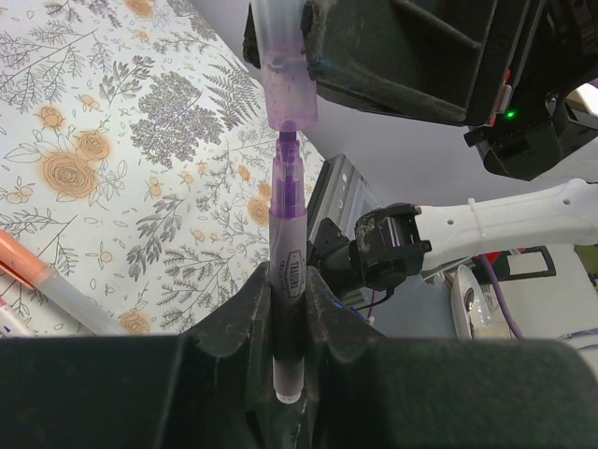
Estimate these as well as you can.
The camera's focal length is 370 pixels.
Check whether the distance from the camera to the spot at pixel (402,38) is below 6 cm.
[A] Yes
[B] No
B

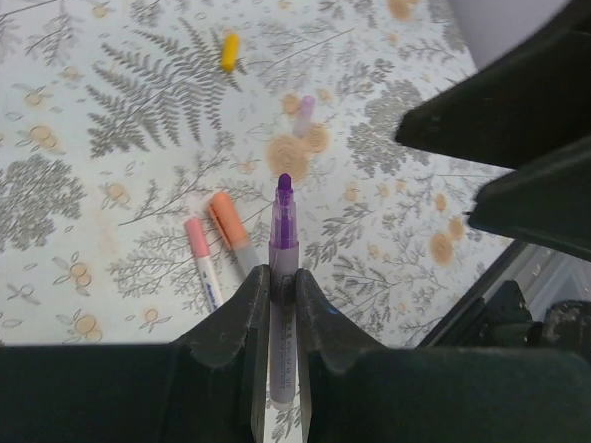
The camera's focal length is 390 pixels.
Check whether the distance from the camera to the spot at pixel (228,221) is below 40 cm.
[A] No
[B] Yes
B

